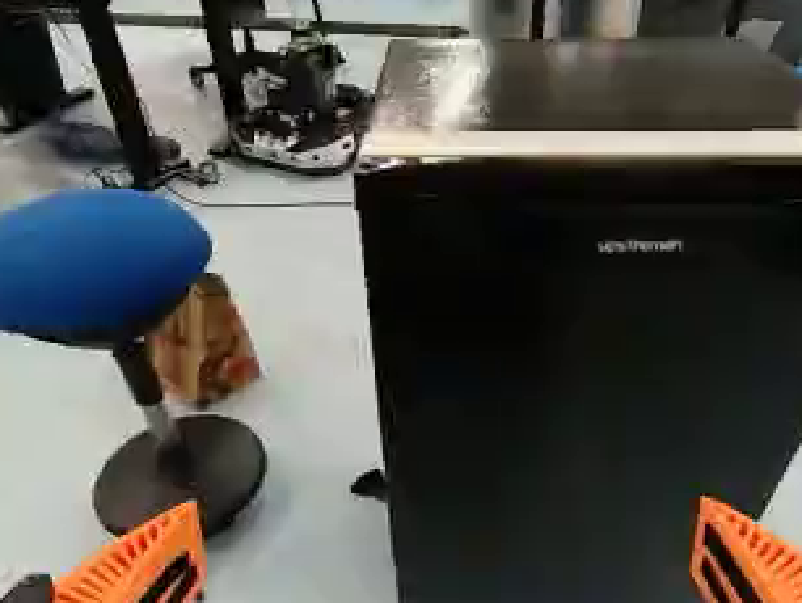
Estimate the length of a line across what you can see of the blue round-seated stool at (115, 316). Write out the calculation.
True span ≈ 57.5 cm
Opposite edges: (42, 199), (237, 510)
Span in the image = sqrt((237 - 42)^2 + (510 - 199)^2) = 367 px
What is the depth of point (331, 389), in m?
1.457
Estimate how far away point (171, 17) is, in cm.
423.1
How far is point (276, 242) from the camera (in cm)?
198.7
